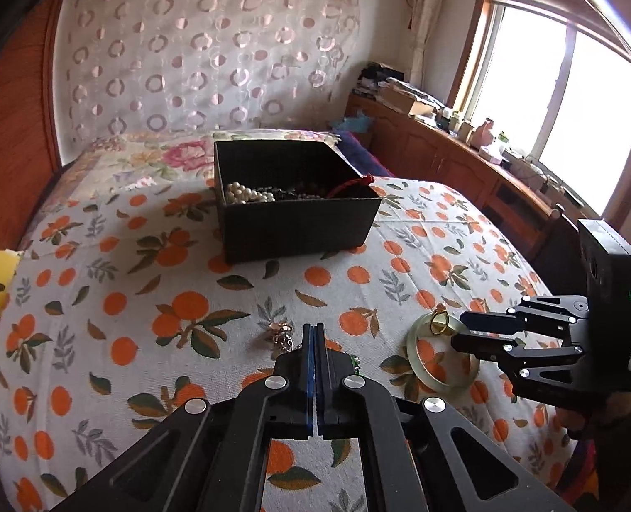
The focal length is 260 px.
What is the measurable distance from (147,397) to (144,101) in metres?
2.08

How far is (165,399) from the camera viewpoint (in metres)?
0.11

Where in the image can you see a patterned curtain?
[198,61]

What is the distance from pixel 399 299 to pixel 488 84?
2.13 metres

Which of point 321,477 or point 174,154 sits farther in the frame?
point 174,154

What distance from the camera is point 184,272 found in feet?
0.59

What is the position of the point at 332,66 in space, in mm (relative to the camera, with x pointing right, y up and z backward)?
(145, 1580, -1691)

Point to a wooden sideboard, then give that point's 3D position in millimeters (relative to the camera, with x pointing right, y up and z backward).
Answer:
(459,168), at (823, 507, -1236)

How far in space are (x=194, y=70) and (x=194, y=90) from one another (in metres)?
0.17

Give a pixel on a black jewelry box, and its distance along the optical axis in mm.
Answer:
(289, 205), 175 mm

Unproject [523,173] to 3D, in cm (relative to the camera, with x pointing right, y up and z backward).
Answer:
(128.9, 53.5, -113.1)

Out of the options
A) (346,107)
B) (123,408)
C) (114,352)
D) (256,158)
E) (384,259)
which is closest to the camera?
(123,408)

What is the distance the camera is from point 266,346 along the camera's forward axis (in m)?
0.15

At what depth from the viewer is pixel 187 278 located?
177 millimetres

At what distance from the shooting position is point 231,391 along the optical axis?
0.417 ft

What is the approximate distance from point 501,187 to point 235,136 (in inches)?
53.53

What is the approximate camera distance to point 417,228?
0.973 ft

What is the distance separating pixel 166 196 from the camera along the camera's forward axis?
0.795ft

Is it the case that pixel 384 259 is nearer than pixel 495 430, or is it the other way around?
pixel 495 430

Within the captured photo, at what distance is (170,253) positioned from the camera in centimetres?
19.0
